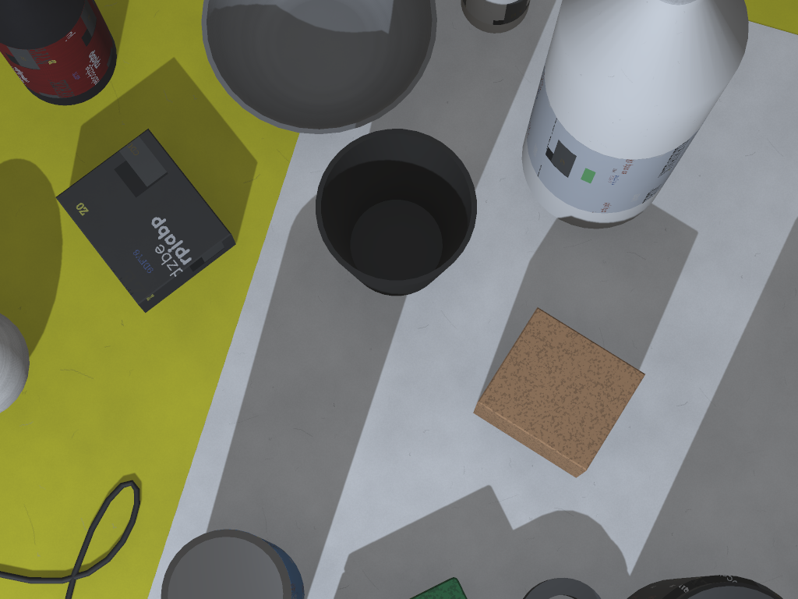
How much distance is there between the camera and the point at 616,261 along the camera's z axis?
0.97 meters

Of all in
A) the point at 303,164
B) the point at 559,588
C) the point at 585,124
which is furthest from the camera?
the point at 303,164

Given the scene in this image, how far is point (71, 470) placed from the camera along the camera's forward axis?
94.6 centimetres

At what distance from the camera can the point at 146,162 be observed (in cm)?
95.0

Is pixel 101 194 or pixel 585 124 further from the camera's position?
pixel 101 194

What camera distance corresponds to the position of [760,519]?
94.1 cm

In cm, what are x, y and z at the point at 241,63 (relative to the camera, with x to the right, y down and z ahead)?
(-9.5, -14.2, 97.5)

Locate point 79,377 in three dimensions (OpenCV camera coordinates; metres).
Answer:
(-0.189, 0.046, 0.956)

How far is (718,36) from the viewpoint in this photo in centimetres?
72.2

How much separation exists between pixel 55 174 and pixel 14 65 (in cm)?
7.7

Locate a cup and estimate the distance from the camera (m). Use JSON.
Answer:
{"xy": [396, 209], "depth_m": 0.970}

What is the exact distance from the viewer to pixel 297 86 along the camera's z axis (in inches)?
38.74

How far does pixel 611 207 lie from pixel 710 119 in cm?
11.1

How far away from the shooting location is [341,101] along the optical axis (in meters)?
0.98

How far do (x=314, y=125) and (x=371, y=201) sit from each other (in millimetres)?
56

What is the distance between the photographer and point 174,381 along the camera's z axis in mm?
956

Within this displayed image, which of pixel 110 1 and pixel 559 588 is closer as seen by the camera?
pixel 559 588

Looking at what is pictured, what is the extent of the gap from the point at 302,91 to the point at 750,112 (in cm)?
27.3
